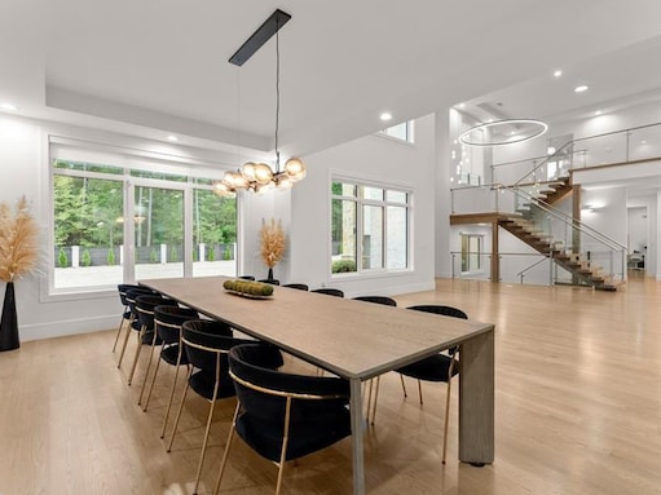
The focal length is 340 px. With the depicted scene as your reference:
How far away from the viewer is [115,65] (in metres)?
3.68

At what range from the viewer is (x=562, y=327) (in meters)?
5.14

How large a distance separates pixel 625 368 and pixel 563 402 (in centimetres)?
130

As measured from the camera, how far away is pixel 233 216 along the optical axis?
6.79 meters

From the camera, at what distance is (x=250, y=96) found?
4.50 metres

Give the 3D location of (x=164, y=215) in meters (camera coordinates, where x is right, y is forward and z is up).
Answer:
(-2.86, 5.99, 0.56)

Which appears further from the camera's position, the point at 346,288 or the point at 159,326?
the point at 346,288

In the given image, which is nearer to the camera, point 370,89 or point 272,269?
point 370,89

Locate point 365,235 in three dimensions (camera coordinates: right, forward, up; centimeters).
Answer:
(86, 838, 29)

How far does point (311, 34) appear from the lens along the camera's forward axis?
122 inches

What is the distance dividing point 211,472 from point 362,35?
356 centimetres

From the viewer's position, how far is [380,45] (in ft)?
10.8

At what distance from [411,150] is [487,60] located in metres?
6.16

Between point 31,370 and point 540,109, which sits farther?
point 540,109

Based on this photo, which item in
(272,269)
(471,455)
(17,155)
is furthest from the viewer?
(272,269)

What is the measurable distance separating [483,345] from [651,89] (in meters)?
12.6

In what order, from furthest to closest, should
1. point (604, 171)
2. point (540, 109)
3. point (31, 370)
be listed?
1. point (540, 109)
2. point (604, 171)
3. point (31, 370)

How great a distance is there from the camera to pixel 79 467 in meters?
2.04

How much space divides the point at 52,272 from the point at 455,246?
35.7 feet

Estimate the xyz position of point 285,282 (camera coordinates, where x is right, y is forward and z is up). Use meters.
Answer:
(-0.91, 7.00, -0.71)

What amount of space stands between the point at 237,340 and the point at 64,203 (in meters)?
4.72

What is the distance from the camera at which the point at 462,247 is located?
40.1ft

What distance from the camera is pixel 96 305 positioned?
5185 mm
